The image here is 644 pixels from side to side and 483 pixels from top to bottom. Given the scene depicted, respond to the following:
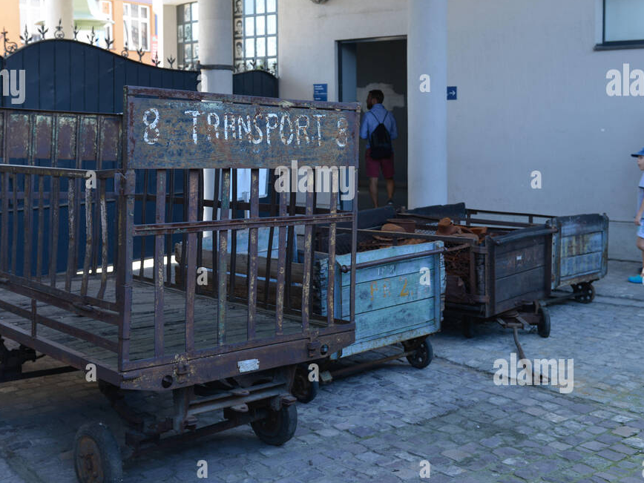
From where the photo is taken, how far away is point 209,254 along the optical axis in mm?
6475

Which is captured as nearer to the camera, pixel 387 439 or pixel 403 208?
pixel 387 439

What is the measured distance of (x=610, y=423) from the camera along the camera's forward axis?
558cm

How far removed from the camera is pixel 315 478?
4.66 m

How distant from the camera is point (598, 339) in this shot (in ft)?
25.1

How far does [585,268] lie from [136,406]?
16.6 ft

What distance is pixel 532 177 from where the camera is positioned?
1182cm

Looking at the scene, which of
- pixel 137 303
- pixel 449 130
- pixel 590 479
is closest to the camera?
pixel 590 479

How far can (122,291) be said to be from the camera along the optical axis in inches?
155

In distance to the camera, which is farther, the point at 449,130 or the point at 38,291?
the point at 449,130

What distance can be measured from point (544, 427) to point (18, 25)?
34451 mm

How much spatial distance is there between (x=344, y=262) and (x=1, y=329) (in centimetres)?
228

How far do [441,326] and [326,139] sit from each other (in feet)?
12.5

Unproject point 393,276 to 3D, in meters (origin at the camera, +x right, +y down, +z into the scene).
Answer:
(0.54, 0.26, 6.24)

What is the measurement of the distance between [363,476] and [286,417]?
2.01ft

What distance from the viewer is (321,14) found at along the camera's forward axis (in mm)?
14137

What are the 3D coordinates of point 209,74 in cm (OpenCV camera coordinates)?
(-169, -251, 1223)

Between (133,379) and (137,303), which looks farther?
(137,303)

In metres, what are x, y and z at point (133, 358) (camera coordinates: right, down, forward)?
(-0.98, 0.61, 4.29)

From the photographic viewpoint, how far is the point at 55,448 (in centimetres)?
509

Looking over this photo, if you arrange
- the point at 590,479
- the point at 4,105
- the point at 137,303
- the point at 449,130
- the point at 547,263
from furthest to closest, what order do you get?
the point at 449,130 → the point at 4,105 → the point at 547,263 → the point at 137,303 → the point at 590,479

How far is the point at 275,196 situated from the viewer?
16.9ft

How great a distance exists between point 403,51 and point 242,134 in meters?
11.2
